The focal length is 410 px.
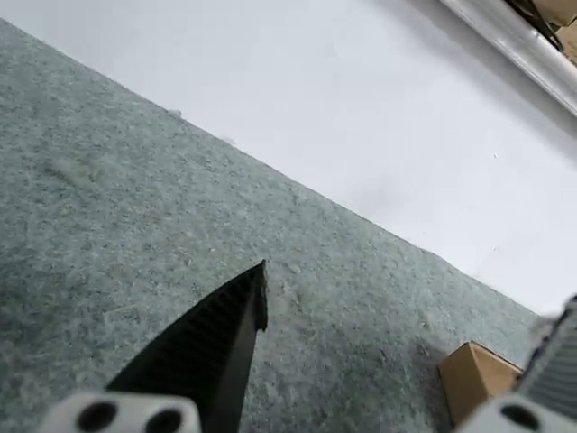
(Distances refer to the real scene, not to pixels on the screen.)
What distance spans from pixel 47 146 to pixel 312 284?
0.23 metres

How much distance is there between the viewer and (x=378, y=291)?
409mm

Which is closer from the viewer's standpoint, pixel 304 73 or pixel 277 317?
pixel 277 317

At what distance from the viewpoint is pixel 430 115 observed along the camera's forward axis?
443 millimetres

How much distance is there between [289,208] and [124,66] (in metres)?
0.22

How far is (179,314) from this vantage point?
0.25 meters

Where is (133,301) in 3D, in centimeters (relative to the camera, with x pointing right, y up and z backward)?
(-9.0, -4.9, -23.9)

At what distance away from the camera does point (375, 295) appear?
40.0 cm

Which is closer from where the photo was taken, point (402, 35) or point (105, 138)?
point (105, 138)

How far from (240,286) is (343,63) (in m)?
0.34

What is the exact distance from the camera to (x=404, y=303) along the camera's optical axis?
1.380 feet

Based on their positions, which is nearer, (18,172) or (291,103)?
(18,172)

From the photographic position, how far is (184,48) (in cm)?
39.6

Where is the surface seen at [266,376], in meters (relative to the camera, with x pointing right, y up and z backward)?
(-0.013, -0.099, -0.255)

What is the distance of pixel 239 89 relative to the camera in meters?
0.42

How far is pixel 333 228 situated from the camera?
45.0 centimetres

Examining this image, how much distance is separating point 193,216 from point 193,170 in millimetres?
64
